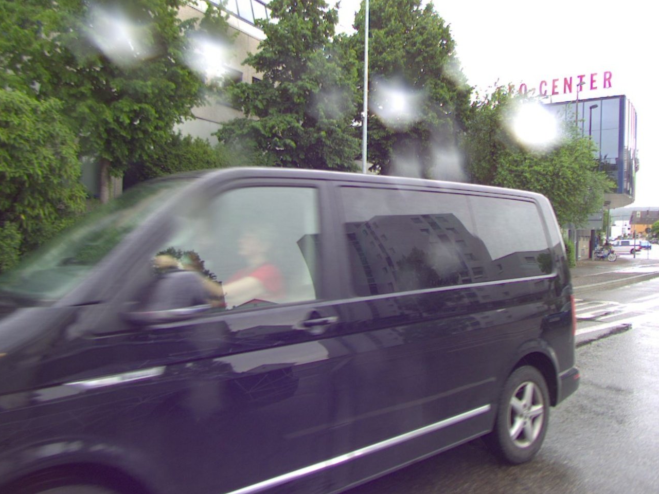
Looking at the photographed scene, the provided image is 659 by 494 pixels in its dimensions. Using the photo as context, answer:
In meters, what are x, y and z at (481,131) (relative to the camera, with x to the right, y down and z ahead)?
(9.35, -6.82, 31.35)

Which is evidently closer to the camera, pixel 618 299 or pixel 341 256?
pixel 341 256

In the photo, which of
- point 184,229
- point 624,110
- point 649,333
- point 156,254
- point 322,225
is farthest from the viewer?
point 624,110

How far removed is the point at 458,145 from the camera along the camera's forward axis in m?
31.0

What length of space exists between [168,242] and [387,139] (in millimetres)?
24770

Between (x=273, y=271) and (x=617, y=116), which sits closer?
(x=273, y=271)

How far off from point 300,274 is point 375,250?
18.8 inches

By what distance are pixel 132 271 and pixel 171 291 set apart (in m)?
1.73

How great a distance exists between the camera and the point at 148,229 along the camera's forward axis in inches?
82.3

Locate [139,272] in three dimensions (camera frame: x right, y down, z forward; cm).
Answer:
(-75, 10, 201)

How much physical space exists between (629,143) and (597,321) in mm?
32796

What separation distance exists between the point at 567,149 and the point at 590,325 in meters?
19.8

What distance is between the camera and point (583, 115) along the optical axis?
2897 centimetres

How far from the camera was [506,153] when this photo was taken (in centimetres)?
2738

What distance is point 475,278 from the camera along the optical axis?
133 inches

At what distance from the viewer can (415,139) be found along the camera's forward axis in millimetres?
26766

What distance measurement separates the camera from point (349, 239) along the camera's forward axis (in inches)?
104

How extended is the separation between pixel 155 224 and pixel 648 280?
2345 cm

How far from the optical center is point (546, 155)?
29.3 m

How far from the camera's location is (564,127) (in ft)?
85.3

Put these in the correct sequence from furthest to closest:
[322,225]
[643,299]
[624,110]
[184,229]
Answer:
[624,110] > [643,299] > [322,225] > [184,229]

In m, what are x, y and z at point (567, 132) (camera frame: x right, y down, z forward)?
(13.26, -6.17, 28.51)

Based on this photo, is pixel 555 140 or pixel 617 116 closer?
pixel 555 140
